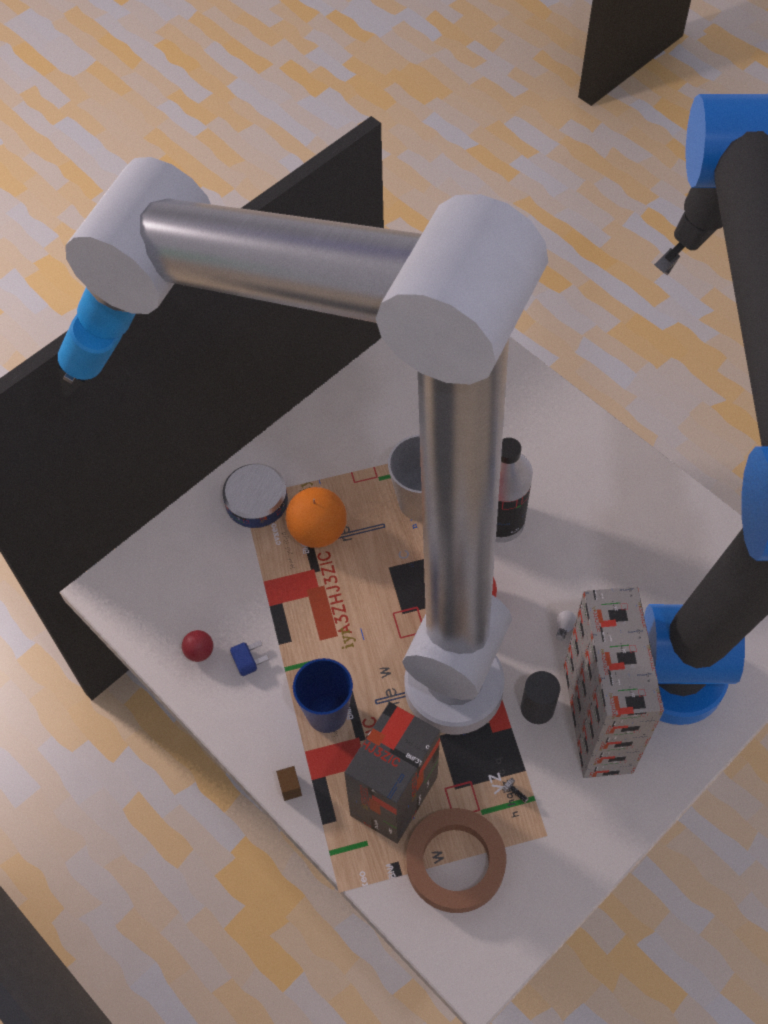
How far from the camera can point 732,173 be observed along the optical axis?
1.24 m

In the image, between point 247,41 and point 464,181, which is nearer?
point 464,181

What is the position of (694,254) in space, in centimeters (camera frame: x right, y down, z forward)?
(67.0, -55.6, 274.6)

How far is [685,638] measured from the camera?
138.4 centimetres

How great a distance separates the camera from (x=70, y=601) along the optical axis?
165.3 cm

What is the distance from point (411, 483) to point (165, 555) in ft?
1.12

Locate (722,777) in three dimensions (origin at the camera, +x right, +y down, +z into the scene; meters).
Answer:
(0.579, 0.454, 2.175)

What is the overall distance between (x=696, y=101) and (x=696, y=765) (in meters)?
0.76

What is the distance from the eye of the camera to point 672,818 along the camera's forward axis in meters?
1.50

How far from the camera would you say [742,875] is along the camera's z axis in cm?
209.3

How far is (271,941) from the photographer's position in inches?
80.86

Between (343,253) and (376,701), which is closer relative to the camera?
(343,253)

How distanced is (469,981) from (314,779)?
0.959 feet

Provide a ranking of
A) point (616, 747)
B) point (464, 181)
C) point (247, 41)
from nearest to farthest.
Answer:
point (616, 747)
point (464, 181)
point (247, 41)

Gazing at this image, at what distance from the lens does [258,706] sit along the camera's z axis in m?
1.58

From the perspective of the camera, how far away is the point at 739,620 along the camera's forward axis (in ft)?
4.09

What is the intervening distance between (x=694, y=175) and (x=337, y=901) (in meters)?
1.31
